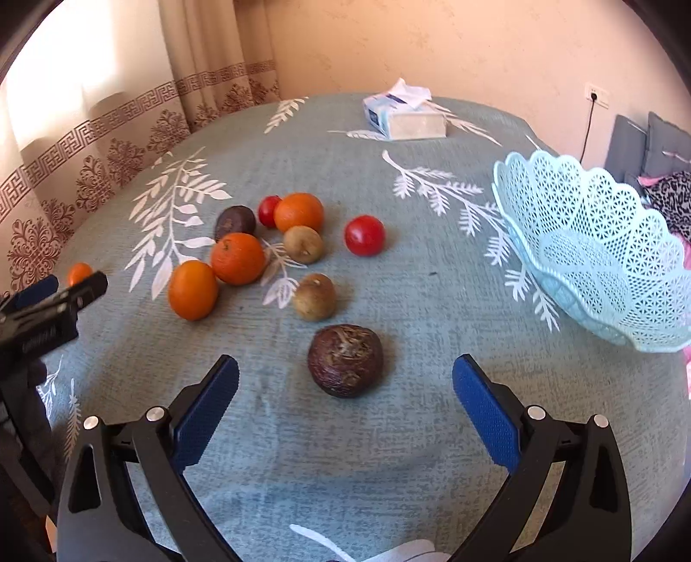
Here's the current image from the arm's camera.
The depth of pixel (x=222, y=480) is 0.095 m.
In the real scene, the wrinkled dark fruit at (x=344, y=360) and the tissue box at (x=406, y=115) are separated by 0.330 m, point to point.
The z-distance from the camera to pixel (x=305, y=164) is 0.299 m.
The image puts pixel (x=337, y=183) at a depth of 0.261 m.
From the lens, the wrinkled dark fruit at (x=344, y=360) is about 0.118 m away.
